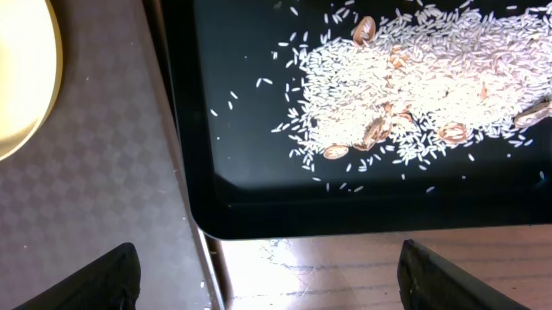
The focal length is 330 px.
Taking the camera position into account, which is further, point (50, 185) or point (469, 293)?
point (50, 185)

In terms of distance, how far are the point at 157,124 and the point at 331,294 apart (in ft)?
0.65

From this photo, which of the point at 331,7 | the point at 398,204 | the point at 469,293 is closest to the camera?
the point at 469,293

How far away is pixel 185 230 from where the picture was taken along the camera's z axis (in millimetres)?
263

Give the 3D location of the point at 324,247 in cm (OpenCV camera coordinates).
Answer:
(3.9, 7.5, 26.6)

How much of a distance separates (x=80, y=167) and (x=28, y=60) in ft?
0.29

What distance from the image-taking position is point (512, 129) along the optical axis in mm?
237

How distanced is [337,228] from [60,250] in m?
0.23

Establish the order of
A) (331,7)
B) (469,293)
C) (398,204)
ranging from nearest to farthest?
(469,293) < (331,7) < (398,204)

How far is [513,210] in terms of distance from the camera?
230 mm

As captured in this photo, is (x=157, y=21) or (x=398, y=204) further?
(x=398, y=204)

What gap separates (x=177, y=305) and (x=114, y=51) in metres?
0.21

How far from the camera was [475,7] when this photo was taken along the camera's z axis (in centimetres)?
21.9

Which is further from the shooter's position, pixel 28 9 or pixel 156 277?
pixel 156 277

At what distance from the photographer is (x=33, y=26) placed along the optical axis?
230 mm

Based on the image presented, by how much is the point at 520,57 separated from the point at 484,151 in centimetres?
6.7

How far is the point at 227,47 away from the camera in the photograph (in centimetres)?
23.0

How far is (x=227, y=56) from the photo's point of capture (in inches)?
9.12

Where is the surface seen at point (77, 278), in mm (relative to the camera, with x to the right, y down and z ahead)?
(-46, 29, 73)

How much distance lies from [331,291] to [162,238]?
14.7 cm

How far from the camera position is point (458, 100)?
23.2 cm

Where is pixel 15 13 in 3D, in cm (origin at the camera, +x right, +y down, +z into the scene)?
(-19.2, -10.5, 22.8)

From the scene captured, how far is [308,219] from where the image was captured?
0.24 meters
